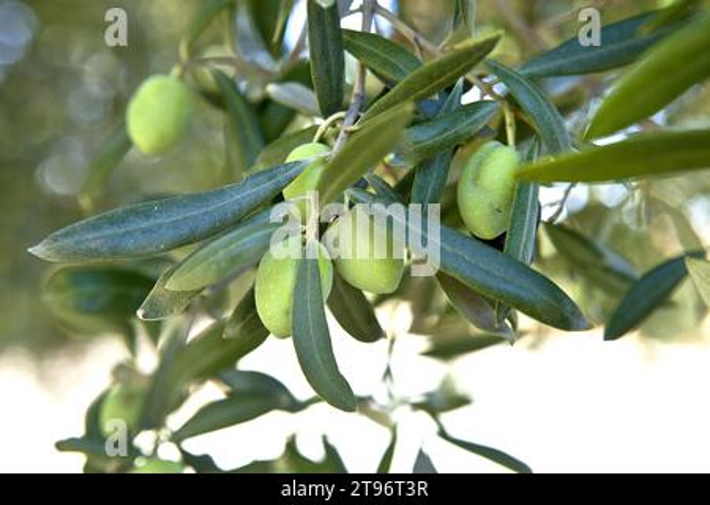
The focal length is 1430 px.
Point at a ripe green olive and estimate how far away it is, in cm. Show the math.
Pixel: (284, 284)
Edges: (264, 324), (300, 237)
Span in the image = sqrt((300 - 264)**2 + (324 - 237)**2) = 94 px
True span ~ 2.0 cm
Distance from the camera = focal length * true span / span in the image = 1430 * 2.0 / 94 = 30.4 cm
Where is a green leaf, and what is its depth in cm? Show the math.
Pixel: (163, 221)
Edges: (33, 253), (305, 164)
Span in the image = sqrt((305 - 33)**2 + (253 - 164)**2) = 286 px
True span ~ 6.0 cm
Distance from the camera = focal length * true span / span in the image = 1430 * 6.0 / 286 = 30.0 cm
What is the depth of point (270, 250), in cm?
30.8
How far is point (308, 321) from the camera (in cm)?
30.2
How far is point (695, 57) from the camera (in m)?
0.24
